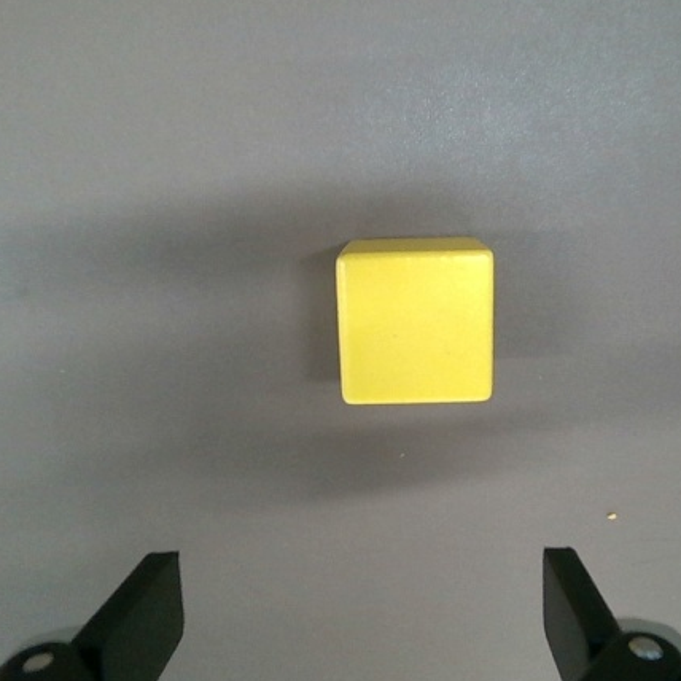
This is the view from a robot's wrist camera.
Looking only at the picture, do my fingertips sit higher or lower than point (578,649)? Higher
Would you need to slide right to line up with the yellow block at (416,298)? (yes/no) Yes
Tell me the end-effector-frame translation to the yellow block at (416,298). 0.6 in right / 2.7 in up / 1.5 in forward
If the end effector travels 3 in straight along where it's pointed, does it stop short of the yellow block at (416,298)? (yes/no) No
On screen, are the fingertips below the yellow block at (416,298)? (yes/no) Yes
